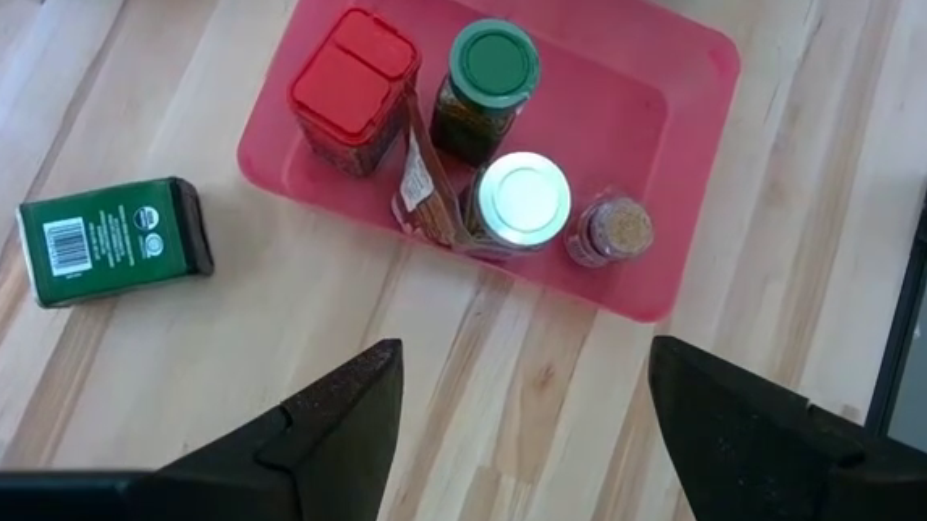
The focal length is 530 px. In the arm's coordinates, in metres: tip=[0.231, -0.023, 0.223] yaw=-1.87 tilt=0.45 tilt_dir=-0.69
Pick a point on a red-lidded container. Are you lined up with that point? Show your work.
Red-lidded container: at (356, 76)
Spot straight below the gripper: (434, 319)
Offset right in the picture ≈ -0.046 m
Offset up in the picture ≈ 0.124 m
Picture right, in the arm's axes = (cos(yaw), sin(yaw)) = (cos(-1.87), sin(-1.87)) = (-0.295, -0.956)
Picture up, in the arm's axes = (-sin(yaw), cos(yaw)) = (0.956, -0.295)
Move = offset right · picture right + offset up · picture up = -0.046 · (-0.295, -0.956) + 0.124 · (0.956, -0.295) = (0.132, 0.007) m
Target = tip + move = (0.231, -0.023) + (0.132, 0.007) = (0.363, -0.016) m
Length of the move = √(0.132² + 0.007²) = 0.132 m
Lined up (within 0.02 m)? 0.132 ≥ 0.02, so no
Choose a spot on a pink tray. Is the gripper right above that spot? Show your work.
Pink tray: at (623, 117)
Spot straight below the gripper: (434, 319)
Offset right in the picture ≈ 0.135 m
Offset up in the picture ≈ 0.142 m
Picture right, in the arm's axes = (cos(yaw), sin(yaw)) = (cos(-1.87), sin(-1.87)) = (-0.295, -0.956)
Picture up, in the arm's axes = (-sin(yaw), cos(yaw)) = (0.956, -0.295)
Move = offset right · picture right + offset up · picture up = 0.135 · (-0.295, -0.956) + 0.142 · (0.956, -0.295) = (0.096, -0.171) m
Target = tip + move = (0.231, -0.023) + (0.096, -0.171) = (0.327, -0.194) m
Length of the move = √(0.096² + (-0.171)²) = 0.196 m
Lined up (within 0.02 m)? 0.196 ≥ 0.02, so no
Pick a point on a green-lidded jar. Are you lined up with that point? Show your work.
Green-lidded jar: at (489, 83)
Spot straight below the gripper: (434, 319)
Offset right in the picture ≈ 0.016 m
Offset up in the picture ≈ 0.114 m
Picture right, in the arm's axes = (cos(yaw), sin(yaw)) = (cos(-1.87), sin(-1.87)) = (-0.295, -0.956)
Picture up, in the arm's axes = (-sin(yaw), cos(yaw)) = (0.956, -0.295)
Move = offset right · picture right + offset up · picture up = 0.016 · (-0.295, -0.956) + 0.114 · (0.956, -0.295) = (0.104, -0.049) m
Target = tip + move = (0.231, -0.023) + (0.104, -0.049) = (0.335, -0.072) m
Length of the move = √(0.104² + (-0.049)²) = 0.115 m
Lined up (within 0.02 m)? 0.115 ≥ 0.02, so no
